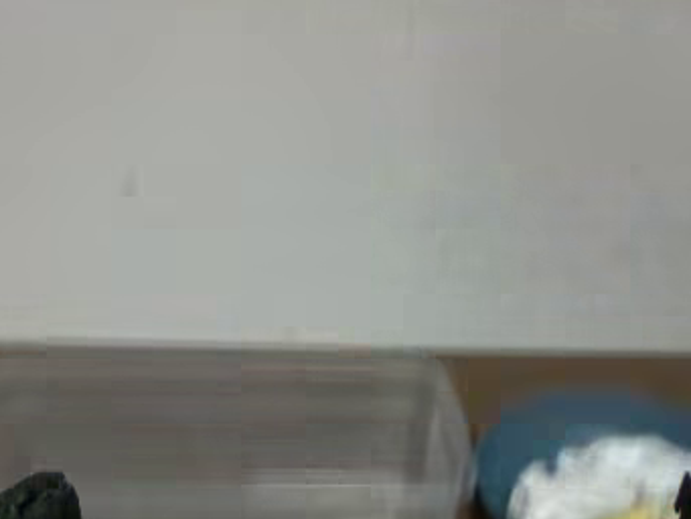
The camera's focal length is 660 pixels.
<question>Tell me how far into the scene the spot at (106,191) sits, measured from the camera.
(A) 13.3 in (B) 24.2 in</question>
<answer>B</answer>
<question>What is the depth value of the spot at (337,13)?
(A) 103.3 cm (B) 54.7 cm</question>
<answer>B</answer>
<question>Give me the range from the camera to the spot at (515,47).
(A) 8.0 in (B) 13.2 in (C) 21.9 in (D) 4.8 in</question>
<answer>C</answer>
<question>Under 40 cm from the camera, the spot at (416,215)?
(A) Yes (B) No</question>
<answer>B</answer>
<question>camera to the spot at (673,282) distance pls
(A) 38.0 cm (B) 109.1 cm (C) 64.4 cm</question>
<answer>C</answer>
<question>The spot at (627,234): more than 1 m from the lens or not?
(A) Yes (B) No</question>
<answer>B</answer>
